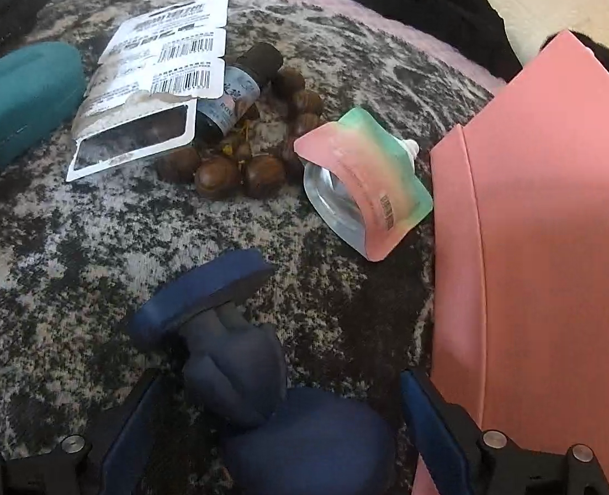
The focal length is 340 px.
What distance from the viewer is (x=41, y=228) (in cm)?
11.3

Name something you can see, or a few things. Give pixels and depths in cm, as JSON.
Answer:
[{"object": "dark blue figurine", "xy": [271, 405], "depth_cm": 8.8}, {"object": "pink-green pouch", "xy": [365, 184], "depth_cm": 15.5}, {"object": "pink bin", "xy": [570, 295], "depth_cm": 9.0}, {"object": "dark bottle", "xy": [238, 90], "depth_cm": 15.1}, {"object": "torn battery card", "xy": [161, 74], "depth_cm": 13.9}]

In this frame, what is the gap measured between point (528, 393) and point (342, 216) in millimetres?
109

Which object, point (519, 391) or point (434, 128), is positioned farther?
point (434, 128)

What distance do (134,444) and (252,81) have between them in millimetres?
163

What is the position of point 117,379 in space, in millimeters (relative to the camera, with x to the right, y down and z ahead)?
(-66, 46, 101)

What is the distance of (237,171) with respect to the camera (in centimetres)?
14.8

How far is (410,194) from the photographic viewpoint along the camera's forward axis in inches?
7.19

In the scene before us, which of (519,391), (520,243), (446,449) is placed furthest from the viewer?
(520,243)

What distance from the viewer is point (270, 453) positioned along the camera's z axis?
0.078m

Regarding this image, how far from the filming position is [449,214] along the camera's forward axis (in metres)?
0.178

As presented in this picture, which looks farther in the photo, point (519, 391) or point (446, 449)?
point (519, 391)

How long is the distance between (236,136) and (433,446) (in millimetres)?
156

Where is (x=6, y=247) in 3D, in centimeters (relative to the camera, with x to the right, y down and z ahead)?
(-12.6, -0.4, 10.3)

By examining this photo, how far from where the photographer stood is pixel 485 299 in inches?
5.11

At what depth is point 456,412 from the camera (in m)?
0.082

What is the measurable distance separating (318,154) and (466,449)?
0.130 m

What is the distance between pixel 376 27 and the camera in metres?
0.306
